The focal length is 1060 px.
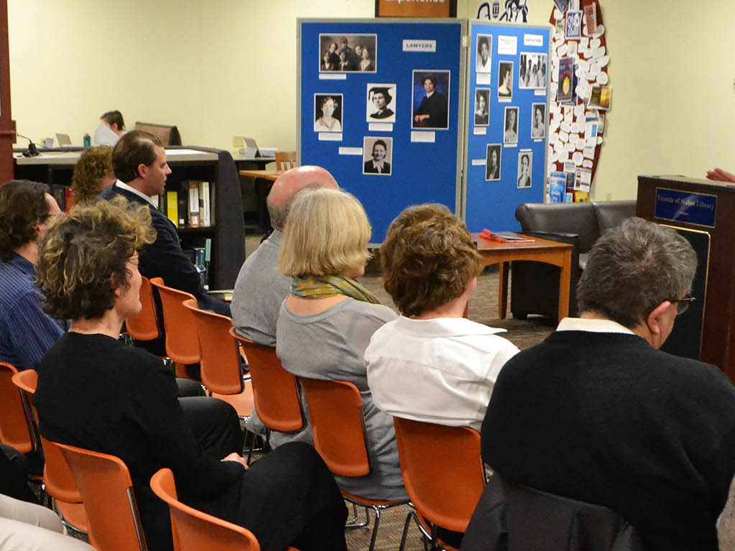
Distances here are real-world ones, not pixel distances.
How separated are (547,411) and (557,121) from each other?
1054 cm

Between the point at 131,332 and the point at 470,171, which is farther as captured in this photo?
the point at 470,171

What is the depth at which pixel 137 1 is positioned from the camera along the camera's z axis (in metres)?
12.5

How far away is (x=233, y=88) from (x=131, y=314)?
10.8 metres

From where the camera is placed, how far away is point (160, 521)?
2507mm

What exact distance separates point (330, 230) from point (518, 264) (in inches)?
179

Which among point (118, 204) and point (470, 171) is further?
point (470, 171)

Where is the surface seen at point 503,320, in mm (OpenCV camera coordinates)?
(998, 328, 7848)

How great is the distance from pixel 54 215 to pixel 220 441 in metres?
1.07

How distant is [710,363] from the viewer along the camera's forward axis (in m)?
3.63

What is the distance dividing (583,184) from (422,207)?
381 inches

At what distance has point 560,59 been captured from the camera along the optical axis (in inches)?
482

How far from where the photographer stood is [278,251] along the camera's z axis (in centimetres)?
381

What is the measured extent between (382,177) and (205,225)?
241 cm

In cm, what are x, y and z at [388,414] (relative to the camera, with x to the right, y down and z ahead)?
(6, 40, 305)

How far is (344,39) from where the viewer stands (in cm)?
883

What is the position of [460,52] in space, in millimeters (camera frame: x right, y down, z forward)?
(781, -1868, 8926)

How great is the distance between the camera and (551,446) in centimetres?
204

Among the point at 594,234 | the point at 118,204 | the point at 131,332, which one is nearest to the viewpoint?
the point at 118,204

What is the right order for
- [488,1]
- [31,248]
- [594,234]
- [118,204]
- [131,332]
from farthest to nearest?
[488,1] → [594,234] → [131,332] → [31,248] → [118,204]

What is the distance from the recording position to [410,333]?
2.74 metres

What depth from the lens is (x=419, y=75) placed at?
29.3 ft

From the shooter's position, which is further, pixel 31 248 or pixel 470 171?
pixel 470 171
